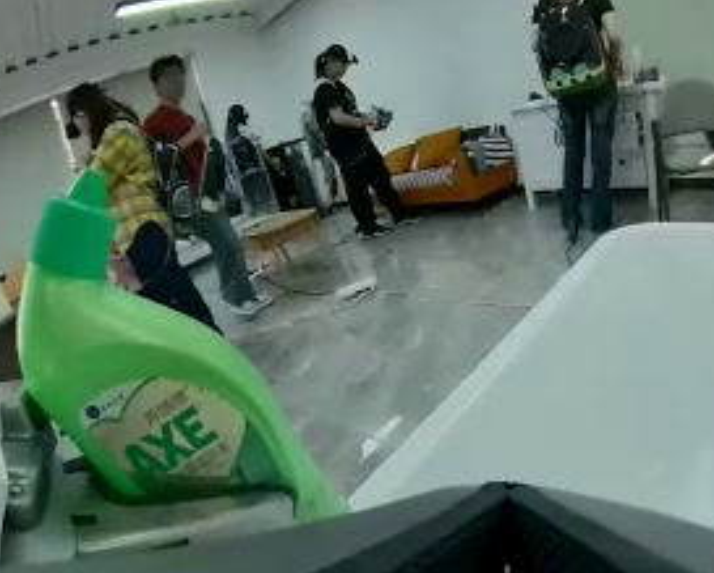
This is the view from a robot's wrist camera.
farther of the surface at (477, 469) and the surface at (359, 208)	the surface at (359, 208)
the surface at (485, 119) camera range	313 cm
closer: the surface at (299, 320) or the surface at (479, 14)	the surface at (299, 320)
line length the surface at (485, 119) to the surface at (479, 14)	87 cm
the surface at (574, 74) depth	152 cm
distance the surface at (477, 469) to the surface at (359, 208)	311 cm
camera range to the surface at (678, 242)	46 cm
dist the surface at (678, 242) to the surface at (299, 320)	199 cm
